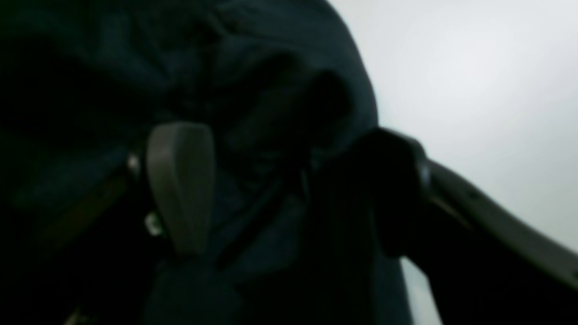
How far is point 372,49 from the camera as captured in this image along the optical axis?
0.397 feet

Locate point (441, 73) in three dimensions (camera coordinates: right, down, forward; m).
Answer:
(0.060, -0.035, 0.122)

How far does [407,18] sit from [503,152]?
0.066 meters

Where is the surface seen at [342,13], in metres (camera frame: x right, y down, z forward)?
(0.021, -0.057, 0.120)

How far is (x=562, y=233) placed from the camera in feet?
0.408

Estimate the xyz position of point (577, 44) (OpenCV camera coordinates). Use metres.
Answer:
(0.115, -0.047, 0.122)

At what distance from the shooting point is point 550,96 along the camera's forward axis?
12.2 cm

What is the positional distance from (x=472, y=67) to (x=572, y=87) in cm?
4.2

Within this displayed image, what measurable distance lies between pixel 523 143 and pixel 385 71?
0.207 feet

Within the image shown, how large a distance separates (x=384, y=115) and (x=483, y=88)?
0.134 feet

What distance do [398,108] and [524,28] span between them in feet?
0.193

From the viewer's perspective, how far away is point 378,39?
0.121 meters

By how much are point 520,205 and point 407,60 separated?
0.075m

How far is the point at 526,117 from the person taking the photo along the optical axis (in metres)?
0.123

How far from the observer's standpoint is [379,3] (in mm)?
120

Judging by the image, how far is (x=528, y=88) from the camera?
0.401 ft

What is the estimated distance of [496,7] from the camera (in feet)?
0.397

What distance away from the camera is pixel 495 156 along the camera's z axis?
12.3cm
